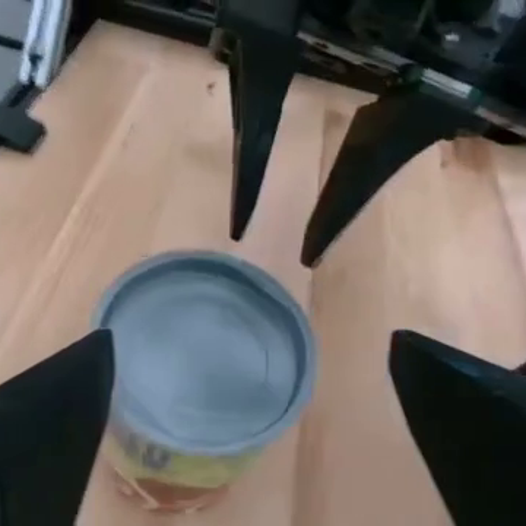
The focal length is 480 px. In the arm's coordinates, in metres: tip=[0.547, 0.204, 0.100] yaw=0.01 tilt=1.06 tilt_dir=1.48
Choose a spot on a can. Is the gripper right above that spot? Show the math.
Can: at (206, 322)
Where the gripper would land: (234, 402)
Error right in the picture ≈ -0.009 m
Error up in the picture ≈ 0.025 m
Picture right, in the arm's axes = (cos(yaw), sin(yaw)) = (cos(0.01), sin(0.01)) = (1.000, 0.010)
Picture up, in the arm's axes = (-sin(yaw), cos(yaw)) = (-0.010, 1.000)
Move = error right * picture right + error up * picture up = -0.009 * (1.000, 0.010) + 0.025 * (-0.010, 1.000) = (-0.009, 0.025) m
Goal = tip + move = (0.547, 0.204) + (-0.009, 0.025) = (0.538, 0.229) m
Length of the move = sqrt((-0.009)^2 + 0.025^2) = 0.027 m
Lined up (within 0.02 m)? 0.027 >= 0.02, so no
